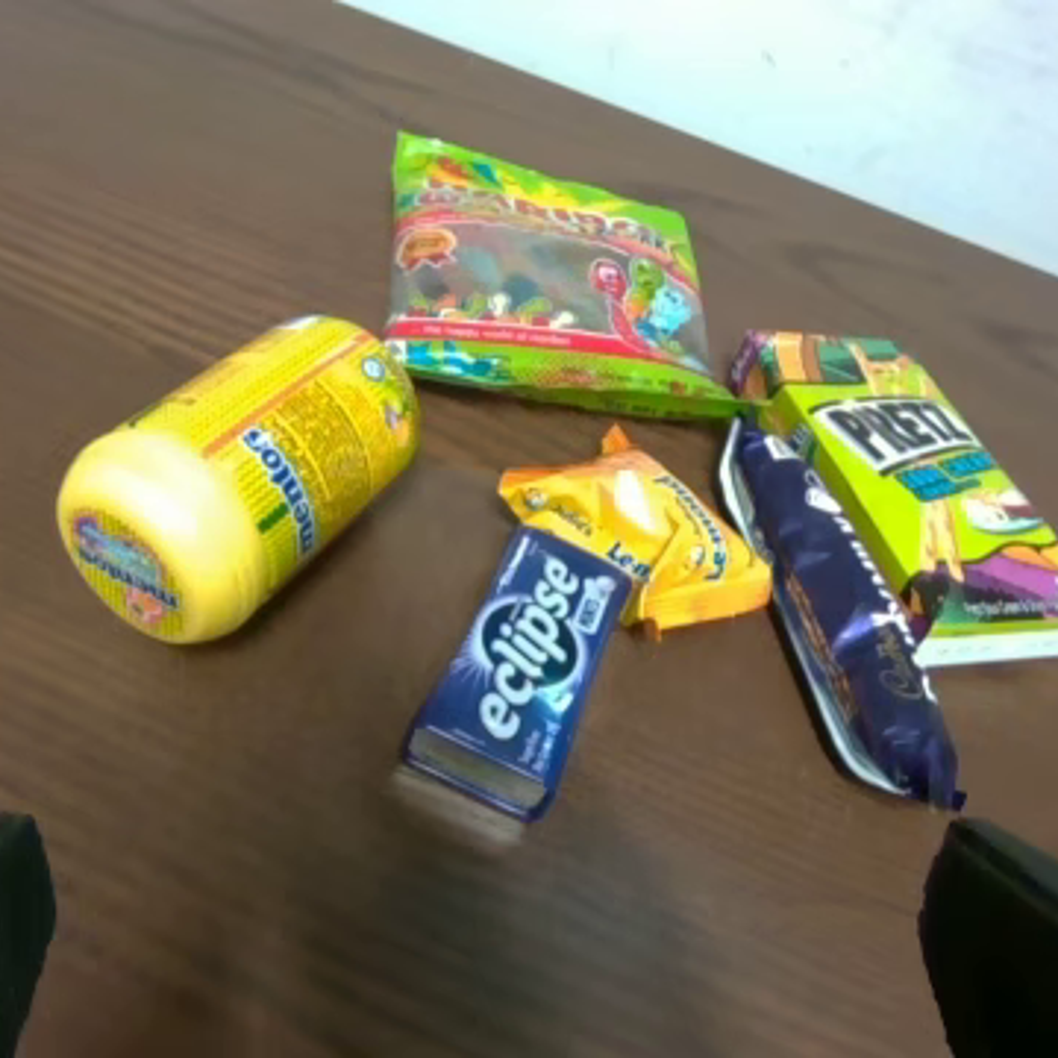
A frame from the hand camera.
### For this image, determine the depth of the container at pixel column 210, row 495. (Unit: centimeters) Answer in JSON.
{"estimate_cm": 22.1}

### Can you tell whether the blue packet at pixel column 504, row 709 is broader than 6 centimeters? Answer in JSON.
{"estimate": false}

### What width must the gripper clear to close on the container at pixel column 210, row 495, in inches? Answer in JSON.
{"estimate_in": 2.1}

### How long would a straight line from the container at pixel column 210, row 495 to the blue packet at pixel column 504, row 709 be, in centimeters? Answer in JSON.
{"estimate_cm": 8.8}

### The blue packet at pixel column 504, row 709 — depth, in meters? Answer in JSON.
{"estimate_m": 0.238}

